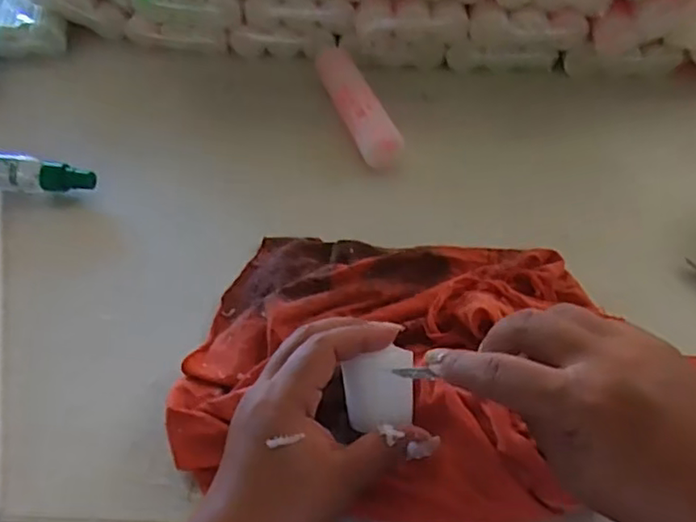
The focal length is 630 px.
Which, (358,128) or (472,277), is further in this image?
(358,128)

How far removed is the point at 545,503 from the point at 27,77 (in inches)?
22.97

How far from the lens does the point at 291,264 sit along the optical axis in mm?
429

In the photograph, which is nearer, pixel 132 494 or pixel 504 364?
pixel 504 364

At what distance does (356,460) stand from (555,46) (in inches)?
17.27

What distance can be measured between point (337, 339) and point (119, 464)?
0.480 feet

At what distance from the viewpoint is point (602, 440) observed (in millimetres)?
239

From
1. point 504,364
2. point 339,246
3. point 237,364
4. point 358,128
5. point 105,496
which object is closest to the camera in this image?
point 504,364

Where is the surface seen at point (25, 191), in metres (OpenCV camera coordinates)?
(-0.254, -0.054, 0.494)

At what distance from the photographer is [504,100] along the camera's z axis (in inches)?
23.01

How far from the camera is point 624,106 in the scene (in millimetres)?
584

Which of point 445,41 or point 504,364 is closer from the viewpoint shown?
point 504,364

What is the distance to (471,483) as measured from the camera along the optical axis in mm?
317

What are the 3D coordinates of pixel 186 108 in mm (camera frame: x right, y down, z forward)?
(-153, -144, 594)

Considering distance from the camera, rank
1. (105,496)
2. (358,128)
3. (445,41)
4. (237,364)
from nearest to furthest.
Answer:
(105,496), (237,364), (358,128), (445,41)

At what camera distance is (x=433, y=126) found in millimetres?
557

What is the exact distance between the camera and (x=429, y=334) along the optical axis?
38.5cm

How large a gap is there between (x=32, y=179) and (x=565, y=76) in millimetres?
473

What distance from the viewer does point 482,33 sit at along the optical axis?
1.874 ft

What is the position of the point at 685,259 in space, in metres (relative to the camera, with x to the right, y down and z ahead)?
(0.233, -0.001, 0.432)

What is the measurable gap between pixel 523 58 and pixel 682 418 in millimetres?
428

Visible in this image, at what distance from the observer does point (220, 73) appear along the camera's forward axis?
2.054 ft

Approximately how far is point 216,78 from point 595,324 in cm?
46.7
